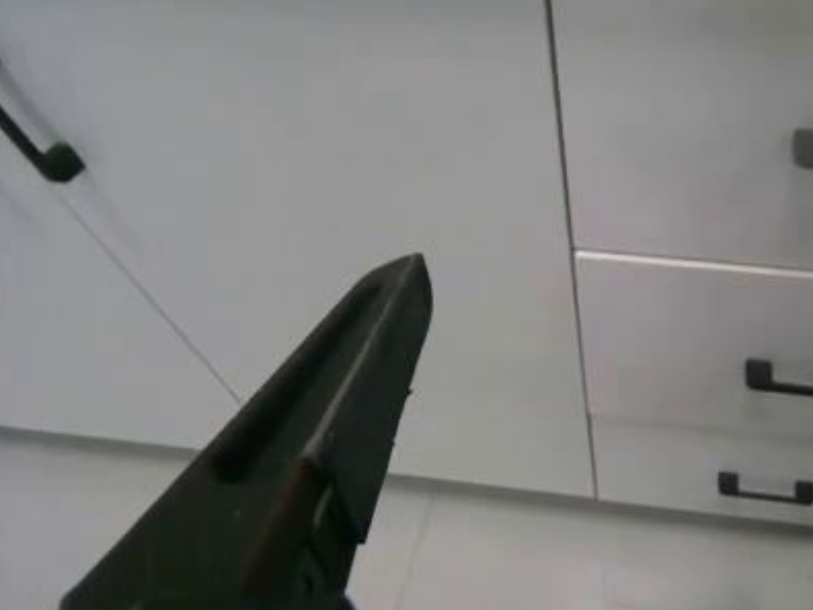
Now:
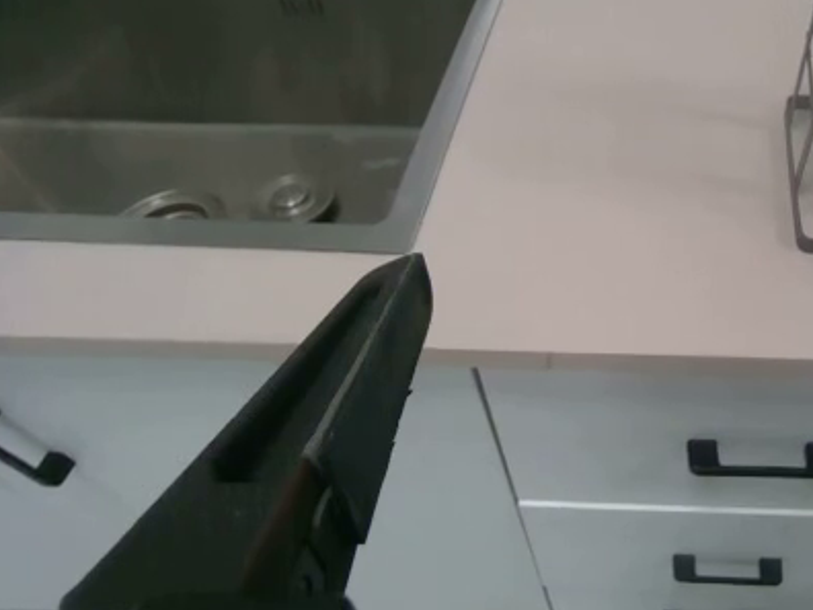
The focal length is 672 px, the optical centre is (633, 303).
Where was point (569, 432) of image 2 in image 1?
[646, 83]
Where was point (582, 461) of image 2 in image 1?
[655, 150]
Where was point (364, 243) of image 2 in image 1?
out of view
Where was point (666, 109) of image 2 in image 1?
out of view
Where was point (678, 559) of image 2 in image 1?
[750, 360]
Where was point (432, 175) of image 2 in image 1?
out of view
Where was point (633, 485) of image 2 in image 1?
[712, 209]
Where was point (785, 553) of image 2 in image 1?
out of view
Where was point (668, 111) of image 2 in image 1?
out of view
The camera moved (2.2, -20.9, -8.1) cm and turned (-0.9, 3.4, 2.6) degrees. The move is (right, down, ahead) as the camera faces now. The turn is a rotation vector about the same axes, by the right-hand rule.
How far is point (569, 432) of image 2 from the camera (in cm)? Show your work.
Same point in image 1: (646, 83)
Lens distortion: small
Without the rotation = (646, 83) rotated by (0.9, -3.4, -2.6) degrees = (596, 72)
Shift in y = 72 - 432 = -360 px
Pixels from centre = 72 - 303 = -231 px
Depth = (focal length * move down - pixels from centre * move ahead) / shift = (672 * (-20.9) - (-231) * (-8.1)) / (-360) = (-14044.8 - 1871.1) / (-360) = -15915.9 / (-360) = 44.2 cm
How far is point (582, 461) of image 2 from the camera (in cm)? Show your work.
Same point in image 1: (655, 150)
Lens distortion: small
Without the rotation = (655, 150) rotated by (0.9, -3.4, -2.6) degrees = (608, 139)
Shift in y = 139 - 461 = -322 px
Pixels from centre = 139 - 303 = -164 px
Depth = (focal length * move down - pixels from centre * move ahead) / shift = (672 * (-20.9) - (-164) * (-8.1)) / (-322) = (-14044.8 - 1328.4) / (-322) = -15373.2 / (-322) = 47.7 cm
